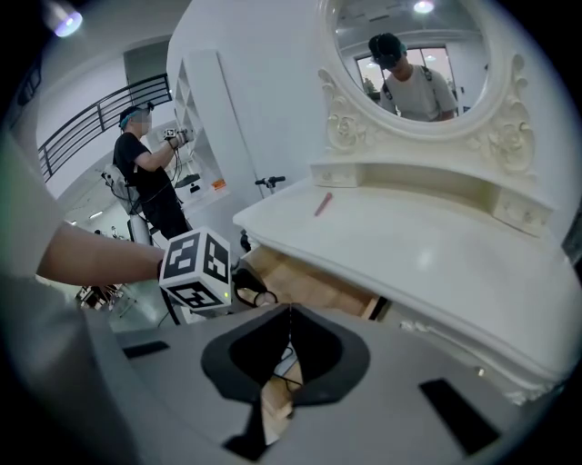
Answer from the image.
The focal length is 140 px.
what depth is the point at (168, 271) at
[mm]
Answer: approximately 123 mm
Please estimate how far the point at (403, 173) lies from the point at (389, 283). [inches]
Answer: approximately 15.4 in
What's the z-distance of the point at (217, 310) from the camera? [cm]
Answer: approximately 17.0 cm
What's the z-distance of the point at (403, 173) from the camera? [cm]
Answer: approximately 34.0 cm
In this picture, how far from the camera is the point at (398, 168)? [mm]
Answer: approximately 341 mm
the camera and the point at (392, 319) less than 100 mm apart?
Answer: no
